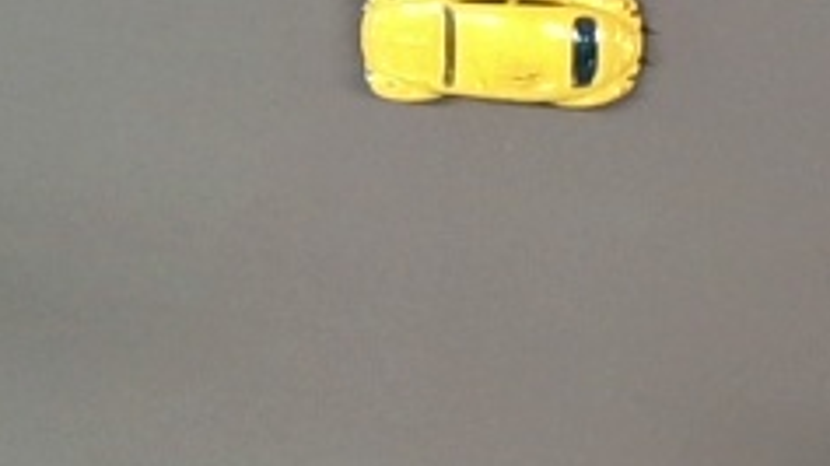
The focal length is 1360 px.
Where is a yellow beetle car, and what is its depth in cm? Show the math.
Location: (443, 36)
Edges: (361, 35), (641, 47)
Span in pixels = √((641 − 361)² + (47 − 35)²) = 280 px
True span ≈ 10.4 cm
Distance from the camera = focal length × true span ÷ span in pixels = 1360 × 10.4 ÷ 280 = 50.5 cm
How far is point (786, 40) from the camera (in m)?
0.519
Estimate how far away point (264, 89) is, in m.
0.542
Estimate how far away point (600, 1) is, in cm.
50.6
